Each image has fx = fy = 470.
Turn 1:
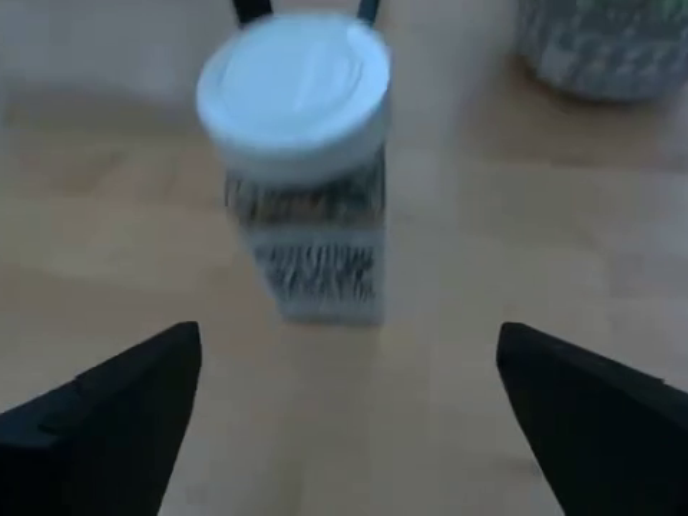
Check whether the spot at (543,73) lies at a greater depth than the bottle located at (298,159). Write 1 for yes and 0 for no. 1
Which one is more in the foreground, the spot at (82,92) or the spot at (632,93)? spot at (632,93)
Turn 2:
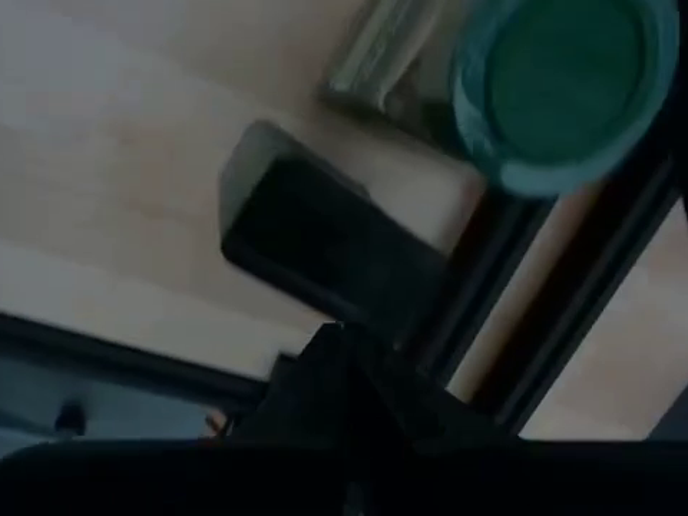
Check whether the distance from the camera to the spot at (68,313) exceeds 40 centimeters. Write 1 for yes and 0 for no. 0
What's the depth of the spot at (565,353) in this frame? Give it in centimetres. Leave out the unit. 23.3
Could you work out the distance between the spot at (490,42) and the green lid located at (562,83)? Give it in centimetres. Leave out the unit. 1.6
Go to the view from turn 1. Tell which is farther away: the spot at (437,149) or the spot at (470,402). spot at (437,149)
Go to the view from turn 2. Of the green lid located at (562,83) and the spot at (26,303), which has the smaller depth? green lid located at (562,83)
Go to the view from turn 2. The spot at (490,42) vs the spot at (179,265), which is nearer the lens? spot at (490,42)
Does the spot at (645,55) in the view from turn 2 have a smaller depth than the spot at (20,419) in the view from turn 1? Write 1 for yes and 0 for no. 0
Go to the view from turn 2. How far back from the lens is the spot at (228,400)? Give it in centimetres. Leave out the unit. 22.0
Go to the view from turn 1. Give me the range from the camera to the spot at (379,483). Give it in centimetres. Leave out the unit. 16.3
